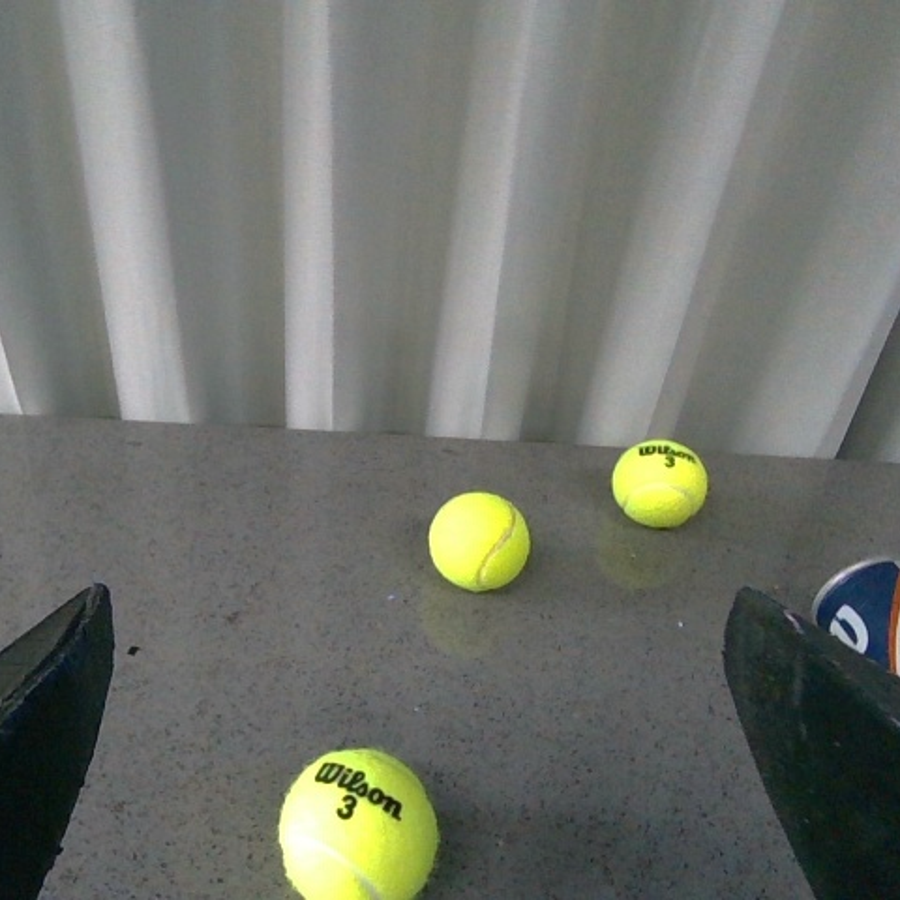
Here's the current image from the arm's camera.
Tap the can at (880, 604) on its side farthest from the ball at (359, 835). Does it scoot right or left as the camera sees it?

left

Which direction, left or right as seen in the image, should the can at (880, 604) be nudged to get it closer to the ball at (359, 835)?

left

